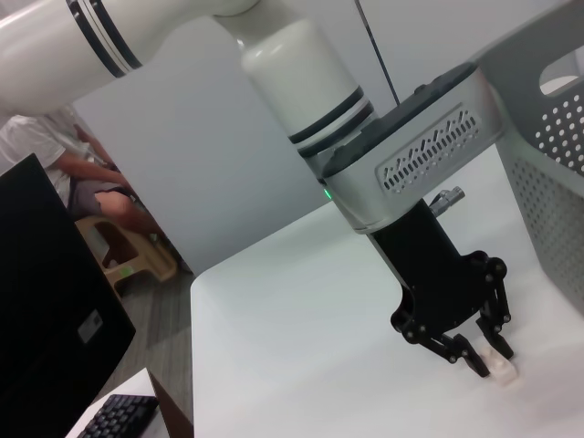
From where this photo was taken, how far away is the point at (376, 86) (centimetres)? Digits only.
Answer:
77.3
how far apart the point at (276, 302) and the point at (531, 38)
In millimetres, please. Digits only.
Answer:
370
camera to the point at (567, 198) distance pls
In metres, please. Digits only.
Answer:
0.315
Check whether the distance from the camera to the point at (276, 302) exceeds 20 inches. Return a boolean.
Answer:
true
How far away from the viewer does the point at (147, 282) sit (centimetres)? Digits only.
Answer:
276.4
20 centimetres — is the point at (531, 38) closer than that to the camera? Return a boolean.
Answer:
false
